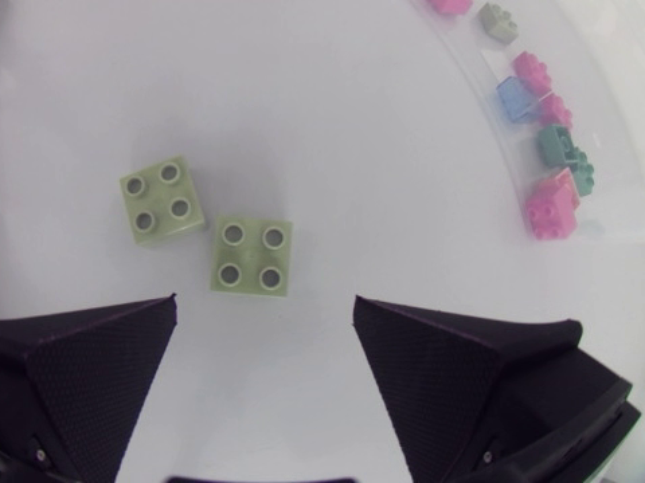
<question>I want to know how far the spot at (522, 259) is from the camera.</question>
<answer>18.3 centimetres.</answer>
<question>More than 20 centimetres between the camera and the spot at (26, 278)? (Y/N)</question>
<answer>N.</answer>
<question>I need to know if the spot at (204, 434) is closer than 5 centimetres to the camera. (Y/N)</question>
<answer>N.</answer>
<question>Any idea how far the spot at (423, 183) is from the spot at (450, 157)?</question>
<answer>3.0 centimetres.</answer>
